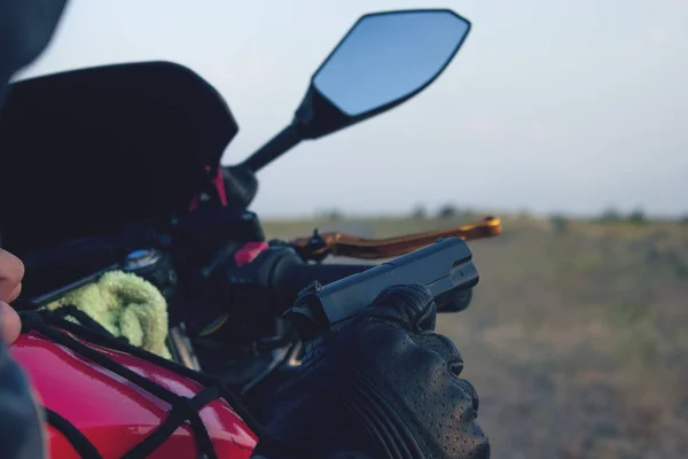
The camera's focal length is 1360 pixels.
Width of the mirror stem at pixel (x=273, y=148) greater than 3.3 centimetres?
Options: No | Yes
No
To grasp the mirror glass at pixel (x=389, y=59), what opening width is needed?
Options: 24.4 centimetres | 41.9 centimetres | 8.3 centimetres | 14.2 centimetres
8.3 centimetres
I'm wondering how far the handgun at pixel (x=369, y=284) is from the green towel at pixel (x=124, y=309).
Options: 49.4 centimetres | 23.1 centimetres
23.1 centimetres
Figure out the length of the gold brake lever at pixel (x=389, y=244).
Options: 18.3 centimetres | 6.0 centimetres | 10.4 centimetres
18.3 centimetres
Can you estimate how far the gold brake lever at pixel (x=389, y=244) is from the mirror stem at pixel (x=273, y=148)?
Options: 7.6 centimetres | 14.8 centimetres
14.8 centimetres
